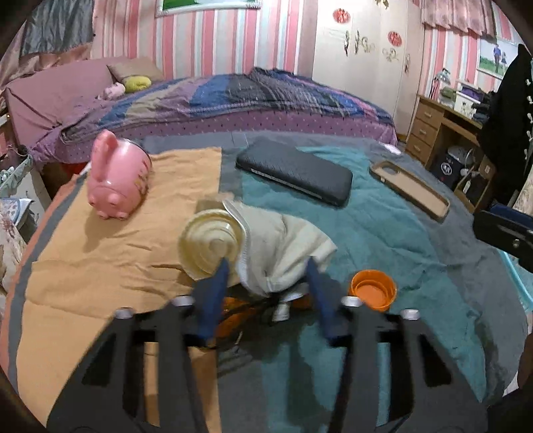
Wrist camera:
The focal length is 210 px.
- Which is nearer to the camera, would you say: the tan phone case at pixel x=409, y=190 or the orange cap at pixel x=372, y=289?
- The orange cap.
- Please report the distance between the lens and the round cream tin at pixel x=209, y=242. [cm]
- 15cm.
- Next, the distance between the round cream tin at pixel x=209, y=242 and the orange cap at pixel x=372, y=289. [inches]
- 5in.
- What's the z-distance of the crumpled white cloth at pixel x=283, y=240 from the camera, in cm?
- 14cm.
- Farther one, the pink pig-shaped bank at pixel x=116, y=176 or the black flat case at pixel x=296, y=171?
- The black flat case.
